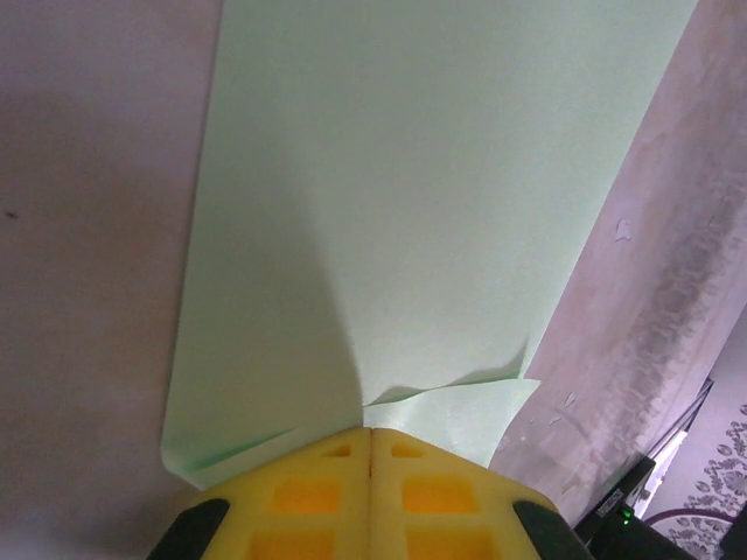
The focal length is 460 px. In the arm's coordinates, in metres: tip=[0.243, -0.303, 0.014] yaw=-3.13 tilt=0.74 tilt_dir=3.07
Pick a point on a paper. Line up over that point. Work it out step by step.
Paper: at (411, 162)
Where the gripper would land: (363, 446)
Offset right in the image: about 0.009 m
Offset up in the image: about 0.057 m
Image right, in the arm's axes = (cos(yaw), sin(yaw)) = (cos(-3.13), sin(-3.13)) = (-1.000, -0.012)
Image up, in the arm's axes = (-sin(yaw), cos(yaw)) = (0.012, -1.000)
Move = offset right * image right + offset up * image up = 0.009 * (-1.000, -0.012) + 0.057 * (0.012, -1.000) = (-0.008, -0.057) m
New position = tip + move = (0.243, -0.303) + (-0.008, -0.057) = (0.235, -0.360) m
Distance to move = sqrt((-0.008)^2 + (-0.057)^2) = 0.058 m
Lined up to begin with (within 0.02 m)? 0.058 >= 0.02, so no
